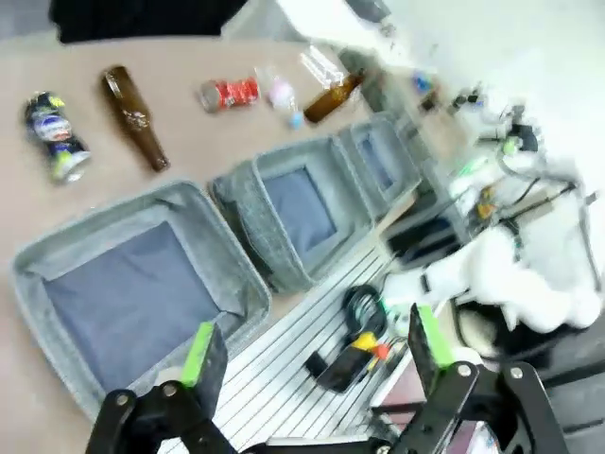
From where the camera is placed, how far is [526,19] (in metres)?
2.185

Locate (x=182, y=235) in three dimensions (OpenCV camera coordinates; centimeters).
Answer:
(-17.5, 0.4, 47.6)

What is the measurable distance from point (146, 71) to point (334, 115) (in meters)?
0.539

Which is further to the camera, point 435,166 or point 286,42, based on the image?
point 435,166

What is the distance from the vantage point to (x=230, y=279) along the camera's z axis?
1.583 ft

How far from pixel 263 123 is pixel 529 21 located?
121.43 inches

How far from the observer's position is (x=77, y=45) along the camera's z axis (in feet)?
1.455

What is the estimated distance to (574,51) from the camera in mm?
2047

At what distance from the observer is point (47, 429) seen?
0.260 meters

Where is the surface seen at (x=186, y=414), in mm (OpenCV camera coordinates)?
(-33, 51, 83)

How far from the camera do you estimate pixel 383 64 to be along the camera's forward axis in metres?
1.676

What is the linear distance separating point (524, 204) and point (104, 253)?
2.528 meters

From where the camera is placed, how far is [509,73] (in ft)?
8.254

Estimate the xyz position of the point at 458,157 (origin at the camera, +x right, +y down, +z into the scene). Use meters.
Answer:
(1.010, -0.487, 2.037)

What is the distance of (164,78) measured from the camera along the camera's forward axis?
560 millimetres

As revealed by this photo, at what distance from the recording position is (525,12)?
215.7 cm

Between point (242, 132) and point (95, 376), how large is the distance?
0.507m

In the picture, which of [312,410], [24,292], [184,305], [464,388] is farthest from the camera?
[312,410]

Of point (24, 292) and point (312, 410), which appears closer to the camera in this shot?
point (24, 292)

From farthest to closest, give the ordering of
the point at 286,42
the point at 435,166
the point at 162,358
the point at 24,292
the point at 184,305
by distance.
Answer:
the point at 435,166, the point at 286,42, the point at 184,305, the point at 162,358, the point at 24,292

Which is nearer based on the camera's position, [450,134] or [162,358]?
[162,358]

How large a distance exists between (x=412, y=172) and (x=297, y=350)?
24.32 inches

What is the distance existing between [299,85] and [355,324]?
65.2cm
